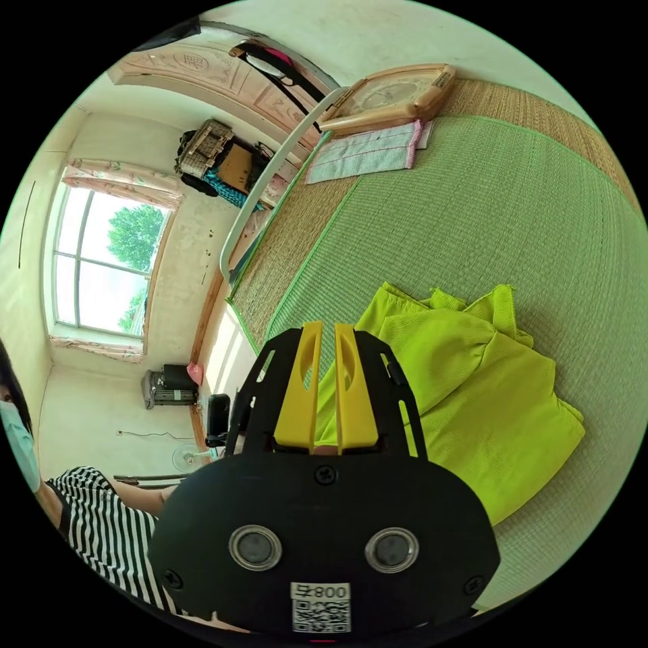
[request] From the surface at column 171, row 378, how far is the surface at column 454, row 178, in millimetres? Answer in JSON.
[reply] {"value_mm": 4717}
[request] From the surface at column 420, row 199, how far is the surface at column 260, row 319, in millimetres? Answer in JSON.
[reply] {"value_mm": 541}
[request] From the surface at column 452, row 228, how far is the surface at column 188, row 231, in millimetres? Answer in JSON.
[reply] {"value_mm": 3393}
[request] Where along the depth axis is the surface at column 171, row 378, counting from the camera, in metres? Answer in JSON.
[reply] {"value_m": 3.118}
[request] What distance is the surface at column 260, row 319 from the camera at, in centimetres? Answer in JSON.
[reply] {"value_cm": 58.8}
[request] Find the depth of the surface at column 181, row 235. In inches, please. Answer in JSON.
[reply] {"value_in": 87.9}
